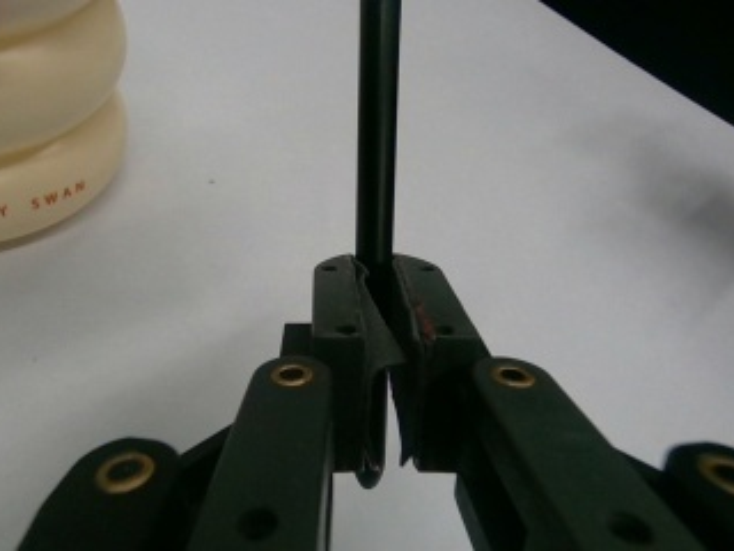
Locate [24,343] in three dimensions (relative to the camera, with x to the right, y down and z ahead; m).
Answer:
(-0.097, 0.019, 0.132)

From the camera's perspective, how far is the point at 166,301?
0.514 ft

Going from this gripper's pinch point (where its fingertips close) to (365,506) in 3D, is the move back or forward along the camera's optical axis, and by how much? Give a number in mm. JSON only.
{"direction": "forward", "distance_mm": 26}

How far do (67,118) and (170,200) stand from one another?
5.5 cm

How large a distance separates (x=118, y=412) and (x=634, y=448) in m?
0.178

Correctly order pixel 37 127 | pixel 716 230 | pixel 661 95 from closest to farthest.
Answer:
pixel 37 127, pixel 716 230, pixel 661 95

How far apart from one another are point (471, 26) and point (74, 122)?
36.0cm

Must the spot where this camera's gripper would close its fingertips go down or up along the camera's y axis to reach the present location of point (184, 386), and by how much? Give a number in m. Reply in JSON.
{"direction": "down", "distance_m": 0.025}

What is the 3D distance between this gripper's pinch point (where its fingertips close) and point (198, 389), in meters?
0.063

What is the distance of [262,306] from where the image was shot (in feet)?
0.555

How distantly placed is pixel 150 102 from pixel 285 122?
6.3cm

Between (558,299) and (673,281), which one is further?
(673,281)

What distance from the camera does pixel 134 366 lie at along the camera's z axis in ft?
0.459

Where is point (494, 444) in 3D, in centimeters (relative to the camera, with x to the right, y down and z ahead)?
(1.6, 2.2, 6.5)

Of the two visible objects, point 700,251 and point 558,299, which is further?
point 700,251

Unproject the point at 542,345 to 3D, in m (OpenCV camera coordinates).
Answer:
(0.070, 0.028, 0.206)

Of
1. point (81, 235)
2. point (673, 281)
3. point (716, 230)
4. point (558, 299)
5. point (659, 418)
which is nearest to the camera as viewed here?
point (81, 235)

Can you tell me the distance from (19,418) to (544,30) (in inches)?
19.83

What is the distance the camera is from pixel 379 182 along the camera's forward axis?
0.084 meters

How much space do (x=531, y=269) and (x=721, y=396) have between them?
0.312ft

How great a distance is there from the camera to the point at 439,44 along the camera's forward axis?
36.5 centimetres

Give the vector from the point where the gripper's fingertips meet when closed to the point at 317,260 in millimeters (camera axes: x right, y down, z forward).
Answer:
(-19, -13, 78)

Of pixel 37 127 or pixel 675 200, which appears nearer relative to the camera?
pixel 37 127

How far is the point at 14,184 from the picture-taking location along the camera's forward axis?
0.132 metres

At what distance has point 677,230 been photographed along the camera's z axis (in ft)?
1.018

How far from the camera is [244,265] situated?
0.177 m

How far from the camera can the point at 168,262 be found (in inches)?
6.54
